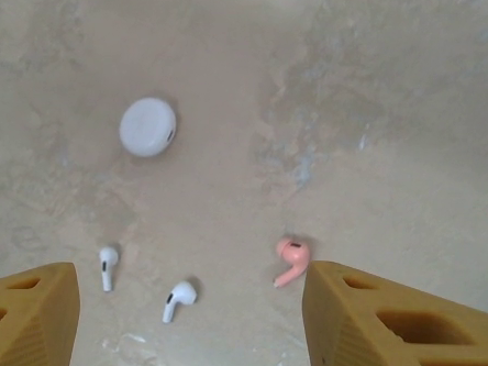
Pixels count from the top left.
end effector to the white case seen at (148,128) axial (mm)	239
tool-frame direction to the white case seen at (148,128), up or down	down
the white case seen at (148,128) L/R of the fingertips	left
